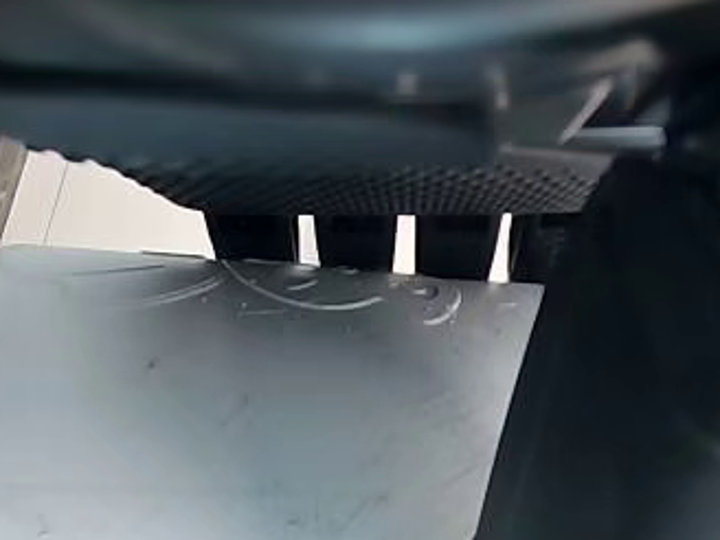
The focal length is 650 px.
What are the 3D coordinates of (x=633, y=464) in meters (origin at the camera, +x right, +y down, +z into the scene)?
(0.021, 0.015, 0.047)

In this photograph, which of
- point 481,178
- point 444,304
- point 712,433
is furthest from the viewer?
point 444,304

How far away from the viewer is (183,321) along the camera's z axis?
90 mm

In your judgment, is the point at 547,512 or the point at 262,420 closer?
the point at 547,512

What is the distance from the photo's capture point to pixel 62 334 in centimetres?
8.9

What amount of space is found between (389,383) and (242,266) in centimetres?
2.8

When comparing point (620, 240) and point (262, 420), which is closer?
point (620, 240)

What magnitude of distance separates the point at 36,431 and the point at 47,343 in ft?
0.04

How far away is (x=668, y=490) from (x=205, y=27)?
0.05 metres

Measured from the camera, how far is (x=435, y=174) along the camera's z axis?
0.250ft

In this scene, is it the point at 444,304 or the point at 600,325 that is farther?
the point at 444,304

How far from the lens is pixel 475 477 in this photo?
8.1 cm

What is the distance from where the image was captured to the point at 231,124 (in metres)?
0.06

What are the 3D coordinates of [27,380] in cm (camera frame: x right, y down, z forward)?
(-4.3, 1.5, 8.6)

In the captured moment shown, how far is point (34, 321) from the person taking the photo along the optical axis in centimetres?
8.9

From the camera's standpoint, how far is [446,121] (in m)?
0.06

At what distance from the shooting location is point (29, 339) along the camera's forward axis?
0.09 meters

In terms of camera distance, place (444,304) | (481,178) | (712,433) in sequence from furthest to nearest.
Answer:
(444,304) > (481,178) > (712,433)

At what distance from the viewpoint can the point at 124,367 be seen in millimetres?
87

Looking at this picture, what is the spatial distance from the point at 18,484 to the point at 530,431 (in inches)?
2.59

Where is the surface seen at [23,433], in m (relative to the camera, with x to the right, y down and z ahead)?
(-0.044, 0.021, 0.084)
